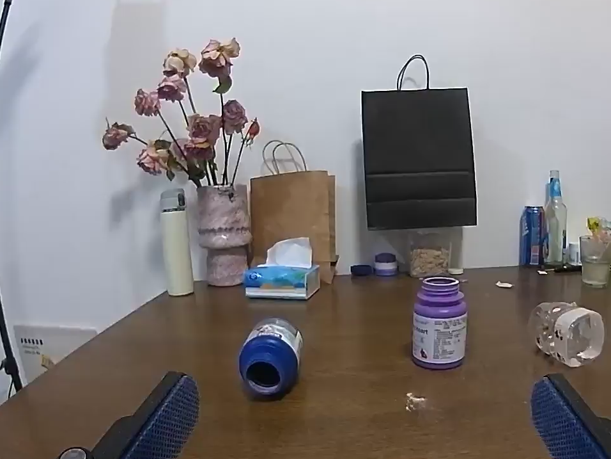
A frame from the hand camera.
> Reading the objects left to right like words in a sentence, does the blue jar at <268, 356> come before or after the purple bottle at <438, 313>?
before
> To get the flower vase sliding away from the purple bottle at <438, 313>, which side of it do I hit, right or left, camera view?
right
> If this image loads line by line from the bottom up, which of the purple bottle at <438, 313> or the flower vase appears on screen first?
the purple bottle
